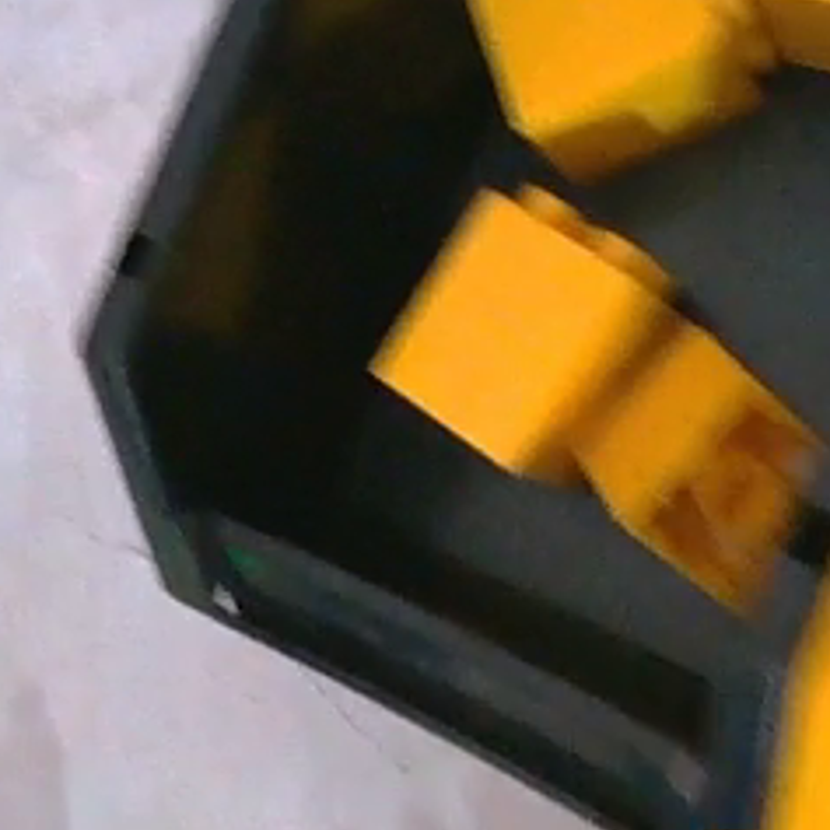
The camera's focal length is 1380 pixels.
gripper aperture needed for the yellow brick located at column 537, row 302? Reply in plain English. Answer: Somewhere near 3.6 centimeters.
